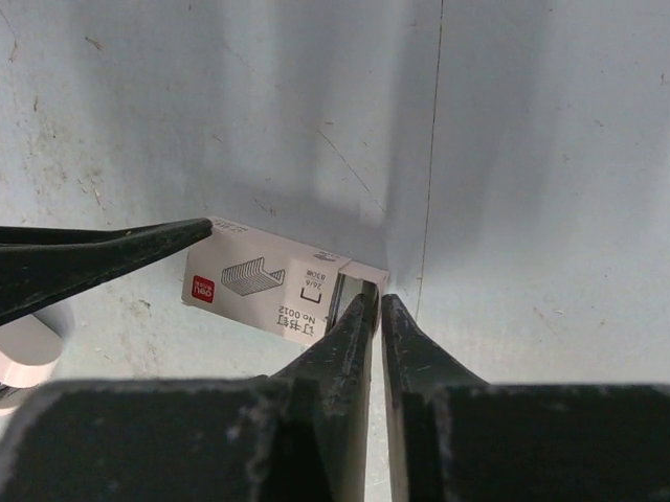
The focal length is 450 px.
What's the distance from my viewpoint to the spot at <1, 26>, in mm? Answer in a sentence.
The range from the camera to the spot at <1, 26> is 173 millimetres.

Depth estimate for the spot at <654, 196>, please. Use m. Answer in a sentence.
Measured from the camera, the spot at <654, 196> is 0.119 metres away.

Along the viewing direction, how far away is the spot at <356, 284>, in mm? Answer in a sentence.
In camera coordinates, the spot at <356, 284> has a depth of 147 millimetres.

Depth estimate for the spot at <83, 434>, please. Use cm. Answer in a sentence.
The spot at <83, 434> is at a depth of 3.4 centimetres.

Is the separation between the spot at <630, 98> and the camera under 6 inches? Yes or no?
yes

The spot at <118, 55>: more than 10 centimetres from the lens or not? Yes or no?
yes

